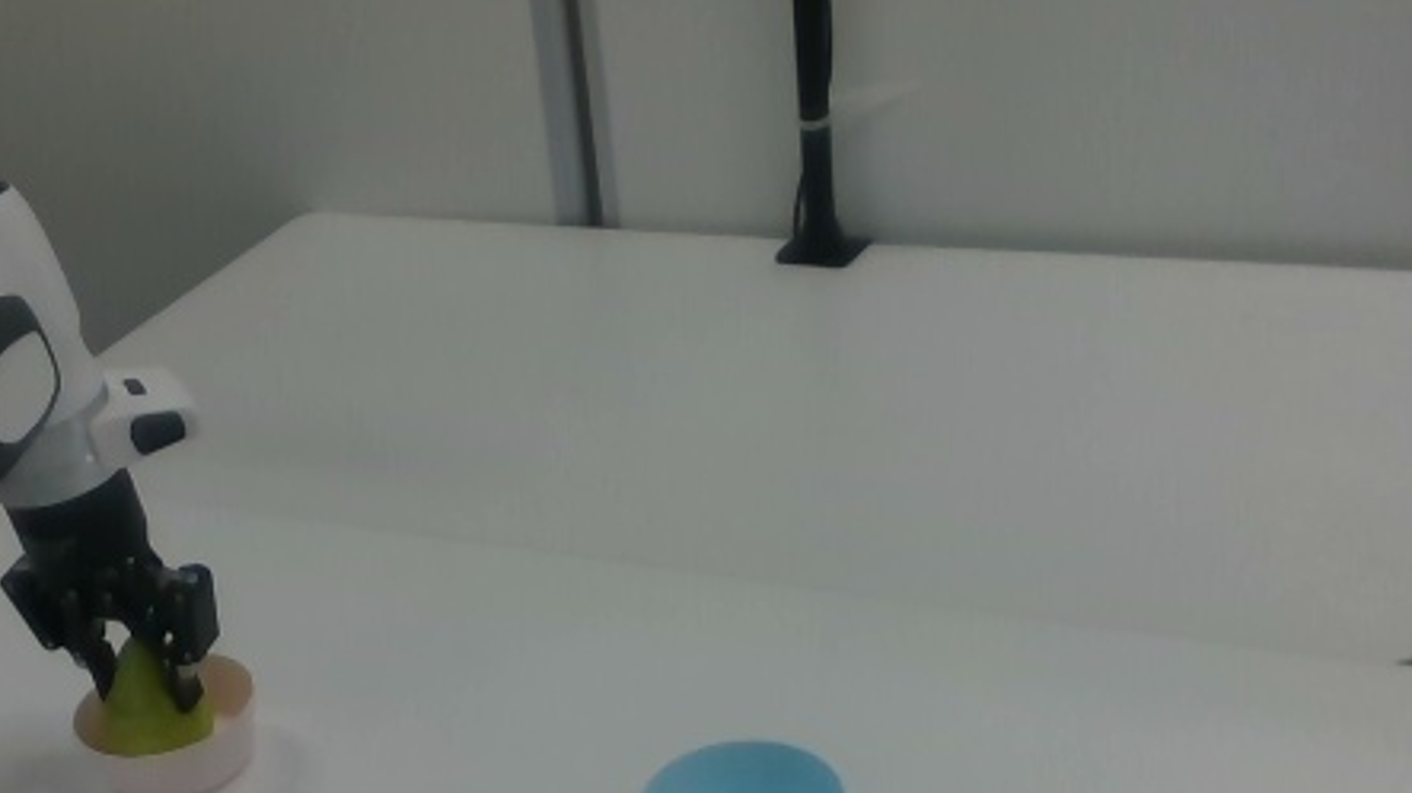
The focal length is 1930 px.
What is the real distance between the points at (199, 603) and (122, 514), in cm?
7.4
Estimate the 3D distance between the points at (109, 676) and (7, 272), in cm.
31.4
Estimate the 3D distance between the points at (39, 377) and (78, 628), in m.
0.22
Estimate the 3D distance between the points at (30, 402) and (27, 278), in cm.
7.3
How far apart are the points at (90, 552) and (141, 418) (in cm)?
8.7
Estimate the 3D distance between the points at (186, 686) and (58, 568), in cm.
12.2
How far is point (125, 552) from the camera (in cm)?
115.4
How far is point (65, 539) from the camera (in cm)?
113.2
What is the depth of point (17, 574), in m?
1.21
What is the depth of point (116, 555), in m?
1.15
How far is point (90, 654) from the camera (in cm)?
123.6
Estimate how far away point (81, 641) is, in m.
1.22
